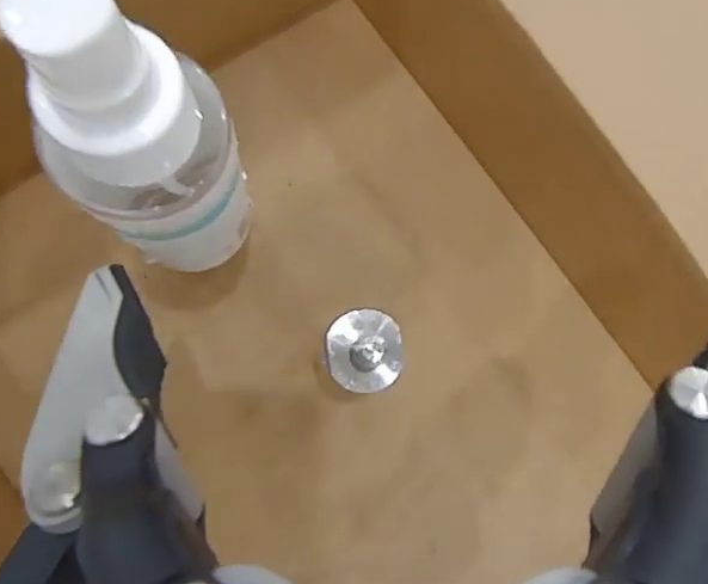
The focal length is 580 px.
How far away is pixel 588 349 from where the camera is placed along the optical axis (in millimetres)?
233

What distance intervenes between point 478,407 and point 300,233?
0.098 m

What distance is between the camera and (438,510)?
8.69 inches

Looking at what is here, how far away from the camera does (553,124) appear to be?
0.187 metres

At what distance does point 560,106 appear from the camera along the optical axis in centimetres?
17.9

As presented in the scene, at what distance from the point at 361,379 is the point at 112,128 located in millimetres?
137

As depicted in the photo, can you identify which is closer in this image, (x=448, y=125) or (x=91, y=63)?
(x=91, y=63)

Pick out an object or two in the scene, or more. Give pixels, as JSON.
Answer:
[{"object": "small clear spray bottle", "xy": [130, 129]}]

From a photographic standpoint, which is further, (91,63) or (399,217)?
(399,217)

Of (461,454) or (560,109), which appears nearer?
(560,109)

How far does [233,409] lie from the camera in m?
0.216

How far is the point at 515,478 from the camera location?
22.5cm

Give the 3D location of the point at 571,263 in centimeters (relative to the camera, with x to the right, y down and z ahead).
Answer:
(8.8, -1.1, 22.7)

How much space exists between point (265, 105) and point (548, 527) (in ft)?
0.661

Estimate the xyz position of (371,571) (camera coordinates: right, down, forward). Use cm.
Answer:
(0.6, 10.1, 21.6)

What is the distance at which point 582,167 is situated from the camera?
0.189 meters

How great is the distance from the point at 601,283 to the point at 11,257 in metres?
0.218

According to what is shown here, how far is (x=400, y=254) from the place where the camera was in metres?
0.228
